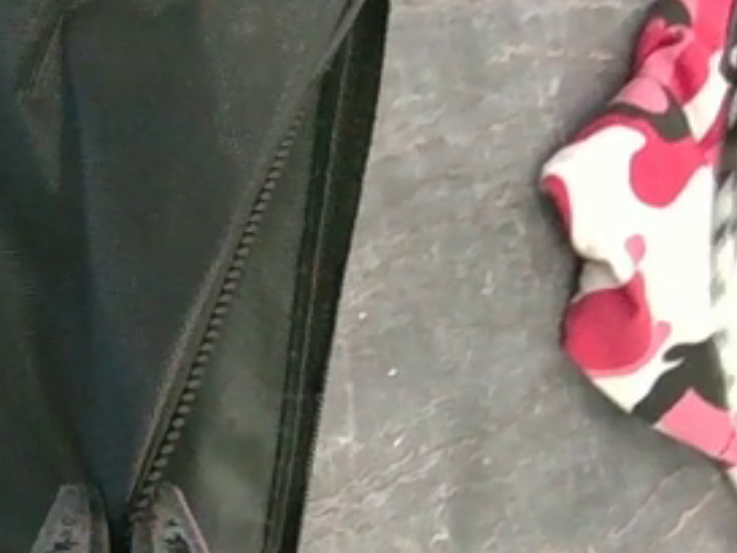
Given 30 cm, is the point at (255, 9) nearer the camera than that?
yes

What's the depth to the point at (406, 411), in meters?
It's roughly 0.467 m from the lens.

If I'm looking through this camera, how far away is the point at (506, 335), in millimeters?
I'd estimate 512 mm.

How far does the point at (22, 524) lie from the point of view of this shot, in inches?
It's about 5.5 in away.

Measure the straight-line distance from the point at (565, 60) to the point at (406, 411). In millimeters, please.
~189 mm

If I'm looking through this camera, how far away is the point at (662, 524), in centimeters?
The camera is 57.1 cm from the point at (662, 524).

